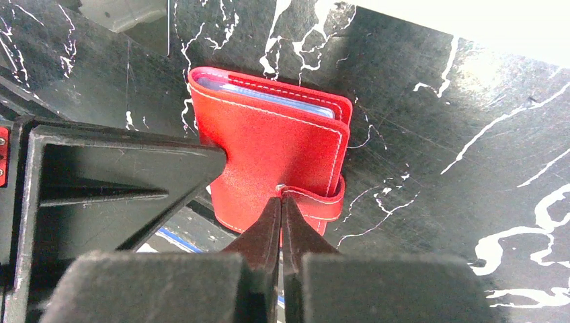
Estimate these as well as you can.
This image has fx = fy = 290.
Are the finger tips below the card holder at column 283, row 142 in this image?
yes
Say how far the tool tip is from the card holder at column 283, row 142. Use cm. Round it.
approximately 3 cm
